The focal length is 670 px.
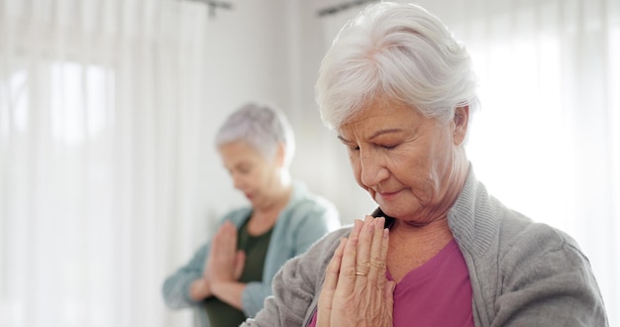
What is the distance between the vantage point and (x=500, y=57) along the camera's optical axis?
108 inches

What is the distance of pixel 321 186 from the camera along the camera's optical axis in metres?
3.67

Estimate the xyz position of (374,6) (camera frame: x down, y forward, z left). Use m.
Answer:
(-0.29, 1.23, -0.12)

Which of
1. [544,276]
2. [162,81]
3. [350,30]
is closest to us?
[544,276]

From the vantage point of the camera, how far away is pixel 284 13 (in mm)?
3883

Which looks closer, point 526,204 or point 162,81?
point 526,204

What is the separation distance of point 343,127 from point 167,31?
2.15 meters

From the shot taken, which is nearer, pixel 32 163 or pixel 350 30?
pixel 350 30

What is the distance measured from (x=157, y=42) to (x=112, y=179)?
26.3 inches

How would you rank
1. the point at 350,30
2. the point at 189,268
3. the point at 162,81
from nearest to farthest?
the point at 350,30
the point at 189,268
the point at 162,81

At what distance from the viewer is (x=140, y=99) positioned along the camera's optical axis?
3037mm

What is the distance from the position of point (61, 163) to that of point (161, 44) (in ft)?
2.37

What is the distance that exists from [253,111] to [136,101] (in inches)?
33.4

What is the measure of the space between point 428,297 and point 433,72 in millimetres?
378

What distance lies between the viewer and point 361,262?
1.17m

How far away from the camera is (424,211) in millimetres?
1215

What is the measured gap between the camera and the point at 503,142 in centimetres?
269

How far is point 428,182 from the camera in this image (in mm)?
1160

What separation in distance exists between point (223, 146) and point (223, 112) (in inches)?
45.9

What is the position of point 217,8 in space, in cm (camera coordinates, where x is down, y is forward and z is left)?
(-81, 354, 49)

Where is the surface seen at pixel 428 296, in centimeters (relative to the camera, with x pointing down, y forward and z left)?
(23, 114, -20)

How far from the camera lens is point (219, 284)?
228 cm

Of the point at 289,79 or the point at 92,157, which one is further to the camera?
the point at 289,79
